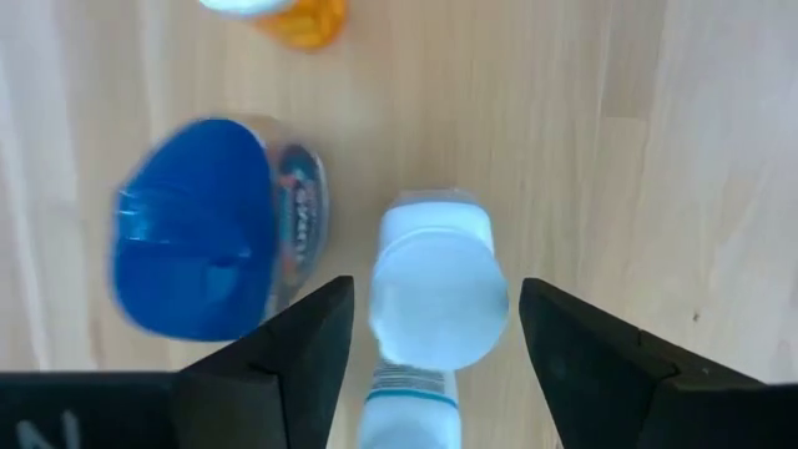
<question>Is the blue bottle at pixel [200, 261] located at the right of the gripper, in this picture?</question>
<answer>no</answer>
